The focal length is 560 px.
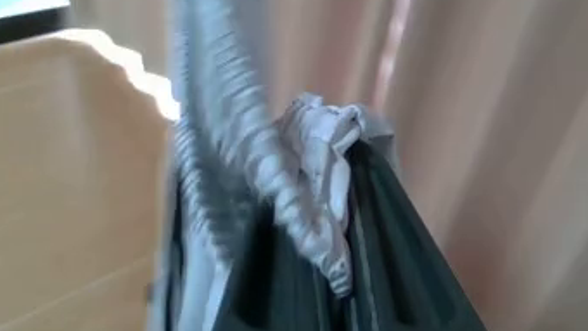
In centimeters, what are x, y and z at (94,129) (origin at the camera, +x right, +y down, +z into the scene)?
(-53.8, -9.7, 150.0)

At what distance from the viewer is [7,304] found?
109.6 cm

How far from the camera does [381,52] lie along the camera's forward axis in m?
0.924

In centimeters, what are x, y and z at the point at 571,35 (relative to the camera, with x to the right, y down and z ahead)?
(33.9, -15.8, 69.6)

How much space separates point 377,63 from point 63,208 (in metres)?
0.806

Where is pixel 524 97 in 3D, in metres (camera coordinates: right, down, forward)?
(0.315, -0.092, 0.777)

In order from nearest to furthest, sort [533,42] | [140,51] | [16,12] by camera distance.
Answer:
1. [533,42]
2. [140,51]
3. [16,12]

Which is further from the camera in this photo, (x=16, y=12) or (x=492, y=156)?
(x=16, y=12)

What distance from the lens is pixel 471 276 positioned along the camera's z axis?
98.9 centimetres

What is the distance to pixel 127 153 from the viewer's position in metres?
1.440

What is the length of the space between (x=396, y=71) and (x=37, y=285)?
0.825 m

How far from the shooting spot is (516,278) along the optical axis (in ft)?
3.050

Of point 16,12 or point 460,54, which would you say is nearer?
point 460,54

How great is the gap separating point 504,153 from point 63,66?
135.9cm

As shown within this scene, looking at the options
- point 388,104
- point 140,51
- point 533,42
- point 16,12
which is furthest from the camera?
point 16,12

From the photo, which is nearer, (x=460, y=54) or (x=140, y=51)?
(x=460, y=54)

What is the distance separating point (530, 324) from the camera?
0.959 meters

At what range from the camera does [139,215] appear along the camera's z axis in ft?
4.246

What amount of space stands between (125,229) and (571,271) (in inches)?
35.36

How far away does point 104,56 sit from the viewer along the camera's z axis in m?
1.586

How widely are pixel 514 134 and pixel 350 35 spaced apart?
0.307 m

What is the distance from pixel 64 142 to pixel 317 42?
2.630ft

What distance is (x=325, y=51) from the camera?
3.229 feet
